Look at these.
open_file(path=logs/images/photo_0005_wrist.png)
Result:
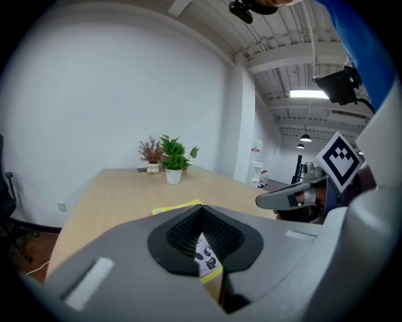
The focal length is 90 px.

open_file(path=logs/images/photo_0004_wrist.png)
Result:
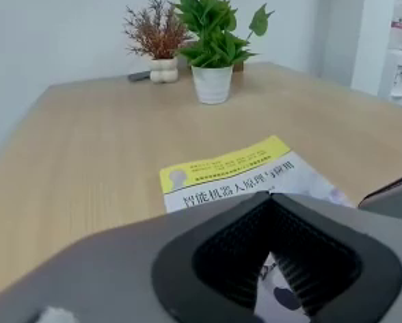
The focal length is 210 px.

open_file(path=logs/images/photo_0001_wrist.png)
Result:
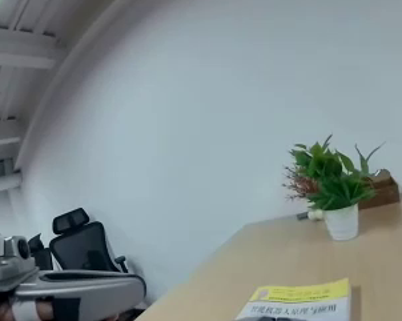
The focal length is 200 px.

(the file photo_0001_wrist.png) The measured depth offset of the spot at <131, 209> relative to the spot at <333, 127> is 31.5 inches.
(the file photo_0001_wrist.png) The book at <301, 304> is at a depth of 9.1 inches.
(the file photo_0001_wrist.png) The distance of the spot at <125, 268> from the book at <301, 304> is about 67.6 inches.
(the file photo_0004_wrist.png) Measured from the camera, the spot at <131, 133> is 16.4 inches away.
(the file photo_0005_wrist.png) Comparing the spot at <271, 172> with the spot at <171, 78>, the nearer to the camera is the spot at <171, 78>.
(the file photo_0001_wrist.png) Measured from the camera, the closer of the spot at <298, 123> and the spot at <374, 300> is the spot at <374, 300>.
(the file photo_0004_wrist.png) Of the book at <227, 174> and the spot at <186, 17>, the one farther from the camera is the spot at <186, 17>.
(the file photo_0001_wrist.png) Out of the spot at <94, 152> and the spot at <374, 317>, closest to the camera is the spot at <374, 317>.
